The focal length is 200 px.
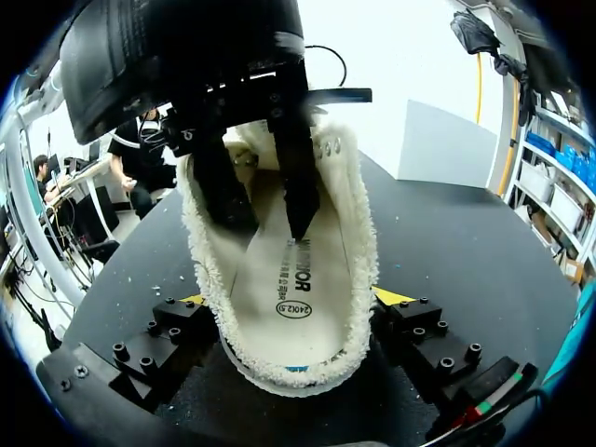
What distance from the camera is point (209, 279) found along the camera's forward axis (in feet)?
0.26

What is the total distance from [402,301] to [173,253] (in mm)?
184

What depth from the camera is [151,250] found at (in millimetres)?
157

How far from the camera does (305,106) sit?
84mm

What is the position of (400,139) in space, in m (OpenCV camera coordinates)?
(0.164, -0.132, 0.268)

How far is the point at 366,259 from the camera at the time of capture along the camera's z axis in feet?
0.27

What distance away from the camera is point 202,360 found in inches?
2.53

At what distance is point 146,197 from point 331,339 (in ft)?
4.16

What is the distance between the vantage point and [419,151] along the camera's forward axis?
0.27m

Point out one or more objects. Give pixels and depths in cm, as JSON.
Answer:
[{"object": "white insole", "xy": [293, 279], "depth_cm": 11.2}]

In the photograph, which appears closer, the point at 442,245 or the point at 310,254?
the point at 310,254

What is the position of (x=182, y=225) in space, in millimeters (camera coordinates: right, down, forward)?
(-130, 5, 193)

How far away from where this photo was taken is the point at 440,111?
8.99 inches

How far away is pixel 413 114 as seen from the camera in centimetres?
23.8

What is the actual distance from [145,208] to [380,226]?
1228 mm

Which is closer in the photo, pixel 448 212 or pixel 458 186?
pixel 448 212

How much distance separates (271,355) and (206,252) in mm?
55

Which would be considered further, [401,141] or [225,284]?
[401,141]
